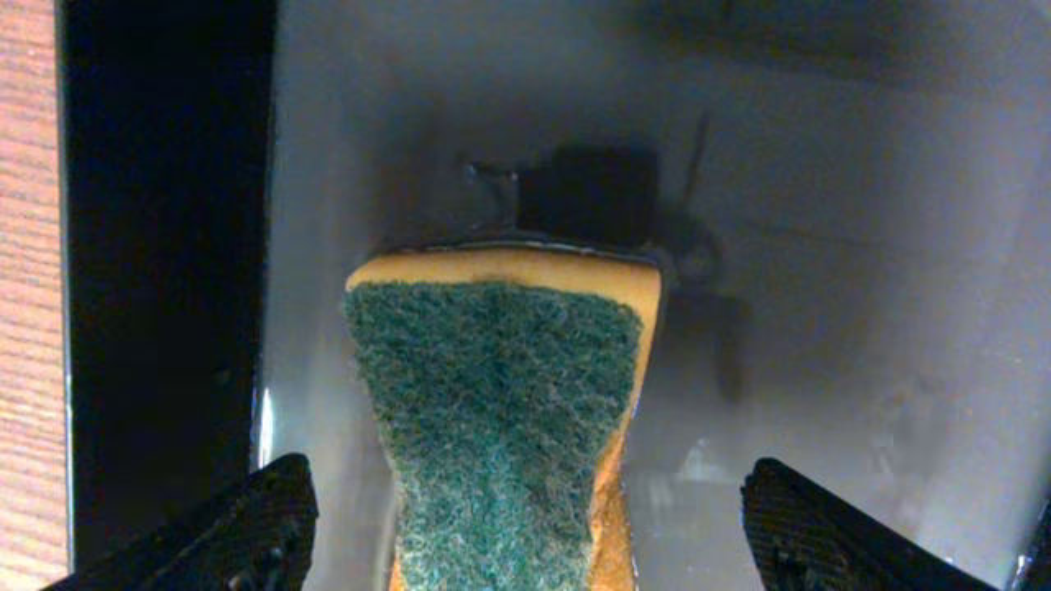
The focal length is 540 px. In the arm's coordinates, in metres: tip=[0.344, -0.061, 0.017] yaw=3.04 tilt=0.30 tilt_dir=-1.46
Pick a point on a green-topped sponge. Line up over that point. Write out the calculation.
Green-topped sponge: at (500, 409)
Going straight down, the gripper lands at: (523, 484)
Gap right in the picture ≈ -0.004 m
Gap up in the picture ≈ 0.016 m
Picture right, in the arm's axes = (cos(yaw), sin(yaw)) = (cos(3.04), sin(3.04)) = (-0.995, 0.101)
Picture up, in the arm's axes = (-sin(yaw), cos(yaw)) = (-0.101, -0.995)
Move = gap right × picture right + gap up × picture up = -0.004 × (-0.995, 0.101) + 0.016 × (-0.101, -0.995) = (0.002, -0.016) m
New position = tip + move = (0.344, -0.061) + (0.002, -0.016) = (0.346, -0.077) m
Distance to move = √(0.002² + (-0.016)²) = 0.016 m
Already lined up (within 0.02 m)? 0.016 < 0.02, so yes
